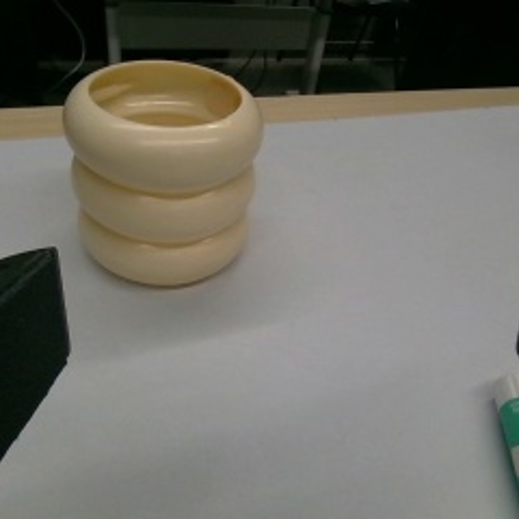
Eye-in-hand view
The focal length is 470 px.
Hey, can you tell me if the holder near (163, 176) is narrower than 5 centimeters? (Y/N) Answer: N
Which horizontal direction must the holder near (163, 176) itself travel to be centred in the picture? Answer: right
